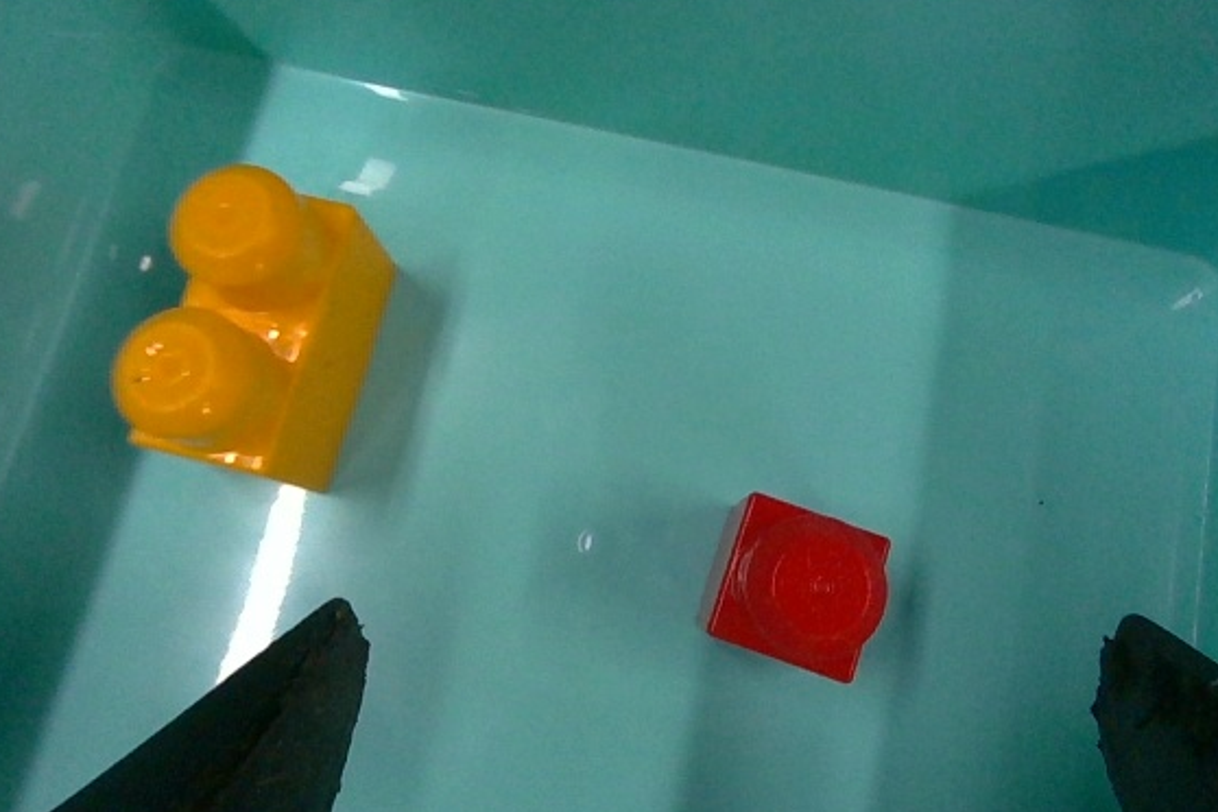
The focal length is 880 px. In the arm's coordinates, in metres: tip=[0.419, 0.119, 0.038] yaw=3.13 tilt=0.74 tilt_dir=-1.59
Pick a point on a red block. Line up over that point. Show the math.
Red block: pixel (797, 583)
Where the gripper would land: (682, 604)
Gap right in the image ≈ 0.019 m
Gap up in the image ≈ 0.004 m
Image right, in the arm's axes = (cos(yaw), sin(yaw)) = (cos(3.13), sin(3.13)) = (-1.000, 0.012)
Image up, in the arm's axes = (-sin(yaw), cos(yaw)) = (-0.012, -1.000)
Move = gap right · image right + gap up · image up = 0.019 · (-1.000, 0.012) + 0.004 · (-0.012, -1.000) = (-0.019, -0.004) m
Target = tip + move = (0.419, 0.119) + (-0.019, -0.004) = (0.400, 0.115) m
Length of the move = √((-0.019)² + (-0.004)²) = 0.019 m
Already lined up (within 0.02 m)? 0.019 < 0.02, so yes
